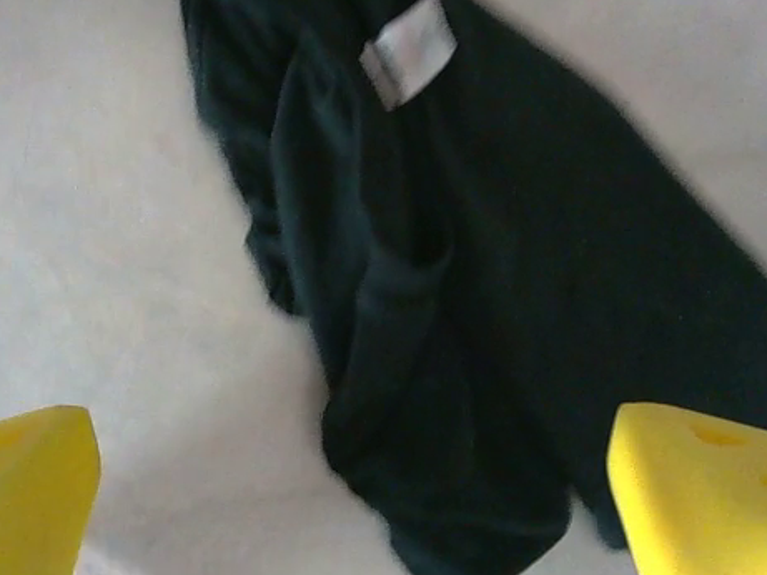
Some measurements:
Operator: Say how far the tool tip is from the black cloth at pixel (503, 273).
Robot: Distance is 24.7 cm.
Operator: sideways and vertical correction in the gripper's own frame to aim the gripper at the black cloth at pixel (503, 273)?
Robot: The gripper should go 7.7 cm right and 10.7 cm down.
